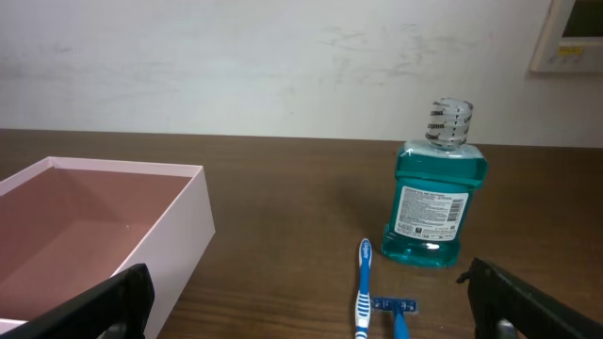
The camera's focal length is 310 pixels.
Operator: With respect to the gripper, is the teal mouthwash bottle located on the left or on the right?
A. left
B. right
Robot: B. right
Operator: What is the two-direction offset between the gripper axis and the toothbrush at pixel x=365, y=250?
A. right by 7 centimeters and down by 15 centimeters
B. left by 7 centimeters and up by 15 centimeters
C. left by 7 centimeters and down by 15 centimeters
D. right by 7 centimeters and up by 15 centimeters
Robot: A. right by 7 centimeters and down by 15 centimeters
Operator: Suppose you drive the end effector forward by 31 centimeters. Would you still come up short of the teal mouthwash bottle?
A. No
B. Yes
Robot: A. No
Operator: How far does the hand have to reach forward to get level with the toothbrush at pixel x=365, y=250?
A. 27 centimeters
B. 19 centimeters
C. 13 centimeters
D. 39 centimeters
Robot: B. 19 centimeters
